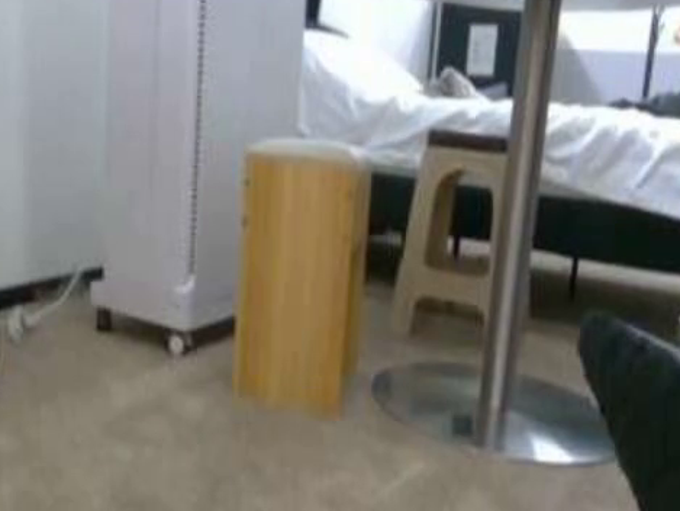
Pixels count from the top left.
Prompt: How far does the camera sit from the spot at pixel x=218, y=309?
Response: ~1.83 m

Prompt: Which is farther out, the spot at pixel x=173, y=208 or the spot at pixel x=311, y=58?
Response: The spot at pixel x=311, y=58

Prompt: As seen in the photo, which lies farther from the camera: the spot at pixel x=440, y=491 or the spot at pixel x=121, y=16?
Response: The spot at pixel x=121, y=16

